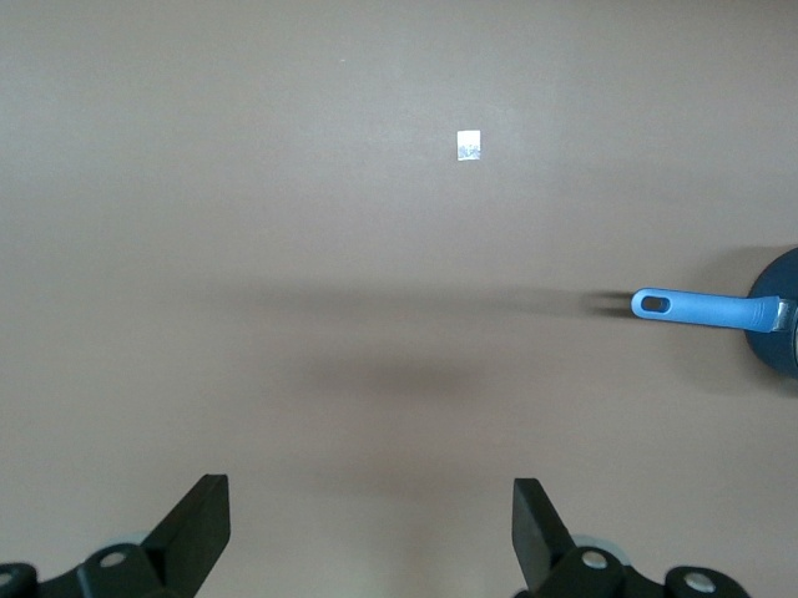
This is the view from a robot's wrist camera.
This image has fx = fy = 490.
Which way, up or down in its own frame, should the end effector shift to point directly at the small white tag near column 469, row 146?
up
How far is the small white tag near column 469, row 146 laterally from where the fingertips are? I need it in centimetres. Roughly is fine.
right 8 cm
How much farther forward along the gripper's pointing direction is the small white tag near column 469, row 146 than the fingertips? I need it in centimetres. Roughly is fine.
38 cm
